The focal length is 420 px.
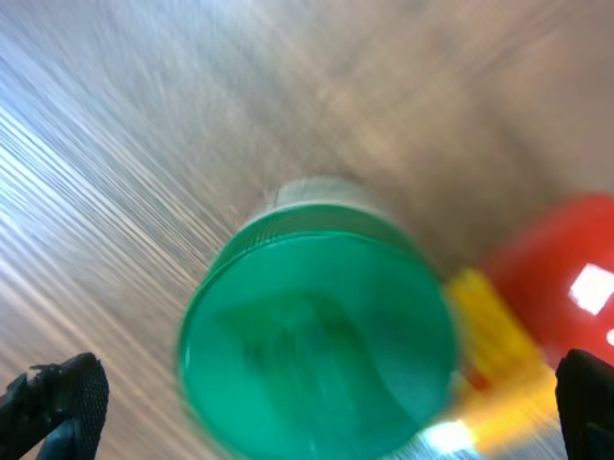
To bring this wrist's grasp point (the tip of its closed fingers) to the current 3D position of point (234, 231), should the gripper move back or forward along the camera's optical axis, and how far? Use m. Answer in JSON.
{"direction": "forward", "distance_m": 0.078}

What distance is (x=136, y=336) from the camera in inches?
7.37

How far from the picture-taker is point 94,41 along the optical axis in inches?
6.25

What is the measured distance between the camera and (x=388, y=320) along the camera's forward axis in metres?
0.104

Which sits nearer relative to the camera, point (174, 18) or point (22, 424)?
point (22, 424)

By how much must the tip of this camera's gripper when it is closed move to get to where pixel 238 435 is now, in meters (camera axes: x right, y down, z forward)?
(-0.025, 0.022, 0.019)

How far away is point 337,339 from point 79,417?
5.6 centimetres

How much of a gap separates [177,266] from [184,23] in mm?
94

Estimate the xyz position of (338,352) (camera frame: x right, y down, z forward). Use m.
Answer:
(0.008, 0.031, 0.106)

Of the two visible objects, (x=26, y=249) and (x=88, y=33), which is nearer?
(x=88, y=33)

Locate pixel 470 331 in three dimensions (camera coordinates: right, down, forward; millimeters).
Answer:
(68, 42, 166)

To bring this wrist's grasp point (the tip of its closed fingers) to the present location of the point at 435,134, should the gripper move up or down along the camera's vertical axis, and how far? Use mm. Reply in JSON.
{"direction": "up", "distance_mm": 72}

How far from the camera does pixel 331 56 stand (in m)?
0.156

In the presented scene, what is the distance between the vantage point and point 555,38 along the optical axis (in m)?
0.149

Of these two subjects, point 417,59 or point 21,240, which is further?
point 21,240

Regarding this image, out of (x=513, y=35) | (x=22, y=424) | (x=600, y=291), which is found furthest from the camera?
(x=600, y=291)

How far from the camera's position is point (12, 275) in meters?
0.183

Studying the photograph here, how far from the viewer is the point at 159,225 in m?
0.175

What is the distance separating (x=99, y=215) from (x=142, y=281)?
0.032m

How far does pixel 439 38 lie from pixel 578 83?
58 mm

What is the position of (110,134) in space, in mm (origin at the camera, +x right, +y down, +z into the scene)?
(-75, -37, 167)

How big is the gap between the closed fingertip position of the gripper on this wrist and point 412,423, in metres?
0.032

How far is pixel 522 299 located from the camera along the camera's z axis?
174 millimetres

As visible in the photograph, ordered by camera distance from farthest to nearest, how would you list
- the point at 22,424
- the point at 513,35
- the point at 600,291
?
the point at 600,291
the point at 513,35
the point at 22,424

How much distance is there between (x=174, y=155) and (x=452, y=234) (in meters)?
0.116

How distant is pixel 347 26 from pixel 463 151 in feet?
0.215

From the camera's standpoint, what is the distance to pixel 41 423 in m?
0.072
